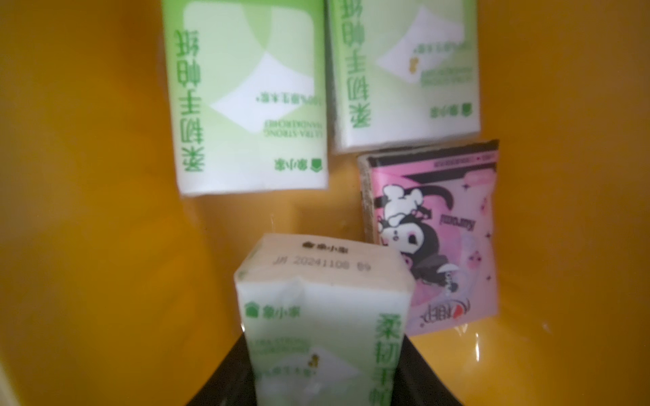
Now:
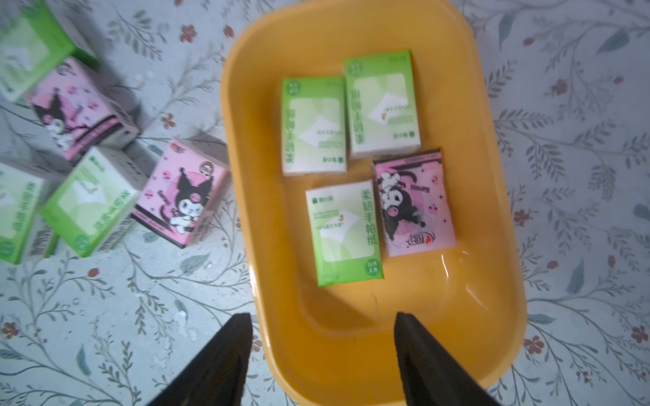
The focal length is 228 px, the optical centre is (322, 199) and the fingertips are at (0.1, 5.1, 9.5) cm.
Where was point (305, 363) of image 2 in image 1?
out of view
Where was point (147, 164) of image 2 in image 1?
out of view
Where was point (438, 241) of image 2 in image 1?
[473, 311]
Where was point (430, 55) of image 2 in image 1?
out of view
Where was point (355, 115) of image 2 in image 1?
[351, 59]
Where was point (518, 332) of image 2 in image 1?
out of view
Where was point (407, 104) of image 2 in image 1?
[462, 39]
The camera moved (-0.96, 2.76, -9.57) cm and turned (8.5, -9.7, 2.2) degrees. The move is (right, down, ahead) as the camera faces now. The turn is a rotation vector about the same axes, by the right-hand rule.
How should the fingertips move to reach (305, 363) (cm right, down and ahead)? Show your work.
In image 1: out of view, so can't triangulate
Estimated depth ~ 16.6 cm
Right of the camera ~ -1.2 cm
Down from the camera ~ 11.2 cm
From the fingertips = (right, down, depth) - fingertips = (-1.2, 11.2, 16.6) - (0.1, 5.1, 9.5) = (-1.3, 6.1, 7.1) cm
Between the fingers? no
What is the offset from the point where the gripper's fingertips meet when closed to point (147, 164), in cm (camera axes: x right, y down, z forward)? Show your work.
In image 1: out of view, so can't triangulate
Estimated depth ~ 21.6 cm
Right of the camera ~ -16.6 cm
Down from the camera ~ -3.1 cm
From the fingertips = (right, down, depth) - fingertips = (-16.6, -3.1, 21.6) - (0.1, 5.1, 9.5) = (-16.7, -8.2, 12.1) cm
Between the fingers? no
